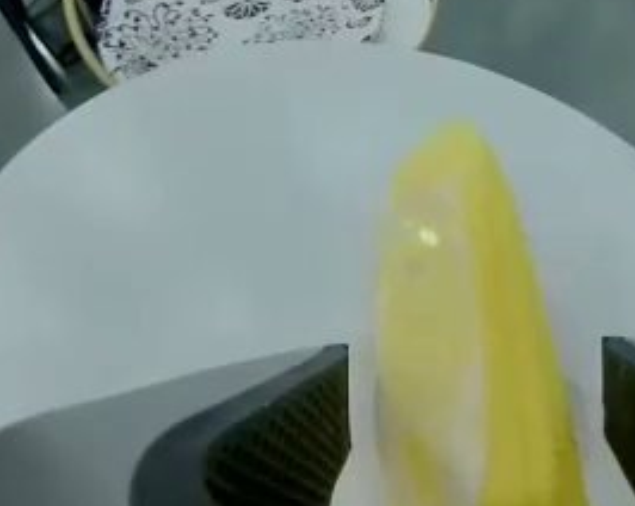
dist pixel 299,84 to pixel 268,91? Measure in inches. around 0.7 in
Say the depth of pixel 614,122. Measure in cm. around 95.5 cm
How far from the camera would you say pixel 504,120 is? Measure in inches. around 6.3 in
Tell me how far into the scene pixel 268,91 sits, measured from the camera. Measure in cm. around 21.0 cm
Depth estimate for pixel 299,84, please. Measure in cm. around 20.5 cm
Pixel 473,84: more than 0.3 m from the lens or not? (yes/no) no
